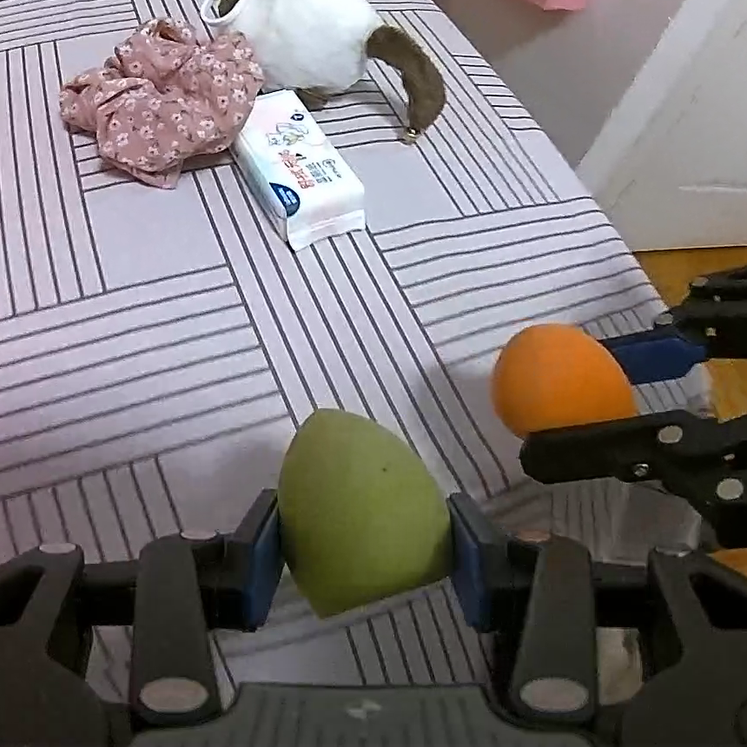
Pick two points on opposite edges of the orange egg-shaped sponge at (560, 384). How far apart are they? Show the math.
Physical size ≈ 3.3 cm
Edges: (549, 323), (568, 426)
Size in pixels = √((568 − 549)² + (426 − 323)²) = 105 px
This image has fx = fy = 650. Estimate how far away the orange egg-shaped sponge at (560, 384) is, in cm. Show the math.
Depth = focal length × physical size / size in pixels = 650 × 3.3 / 105 = 20.4 cm
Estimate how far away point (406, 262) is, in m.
0.304
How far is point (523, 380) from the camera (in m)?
0.193
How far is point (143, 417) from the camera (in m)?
0.235
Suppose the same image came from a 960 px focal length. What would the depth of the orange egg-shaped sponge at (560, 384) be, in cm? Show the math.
Depth = focal length × physical size / size in pixels = 960 × 3.3 / 105 = 30.2 cm
